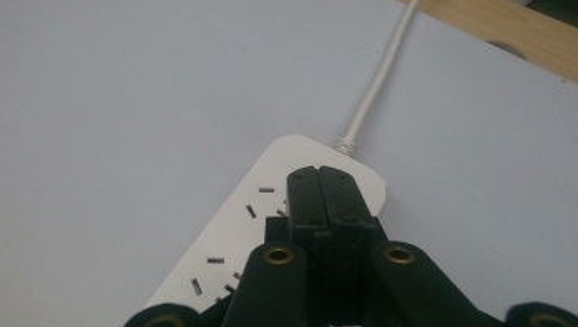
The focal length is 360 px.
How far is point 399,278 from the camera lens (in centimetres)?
6.5

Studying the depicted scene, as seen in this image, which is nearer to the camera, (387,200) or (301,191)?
(301,191)

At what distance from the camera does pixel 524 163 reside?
0.752 feet

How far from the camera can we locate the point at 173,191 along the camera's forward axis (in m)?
0.212

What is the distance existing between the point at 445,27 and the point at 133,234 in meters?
0.277

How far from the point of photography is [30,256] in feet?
0.618

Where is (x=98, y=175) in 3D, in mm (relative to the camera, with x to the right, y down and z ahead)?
(-116, 7, 217)

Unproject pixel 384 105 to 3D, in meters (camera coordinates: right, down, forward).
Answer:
(0.065, -0.040, 0.252)

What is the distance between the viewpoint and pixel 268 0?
1.023 feet

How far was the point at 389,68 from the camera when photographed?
262mm

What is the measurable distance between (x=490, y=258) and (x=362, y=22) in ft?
0.660

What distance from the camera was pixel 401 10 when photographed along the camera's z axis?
1.007 ft

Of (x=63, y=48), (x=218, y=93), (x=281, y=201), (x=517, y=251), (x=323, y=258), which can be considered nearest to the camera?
(x=323, y=258)

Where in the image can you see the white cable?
[382,67]

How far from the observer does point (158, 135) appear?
0.234 m

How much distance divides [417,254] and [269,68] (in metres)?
0.220

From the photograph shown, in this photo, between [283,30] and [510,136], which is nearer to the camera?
[510,136]

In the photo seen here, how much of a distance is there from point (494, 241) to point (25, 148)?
0.946 feet
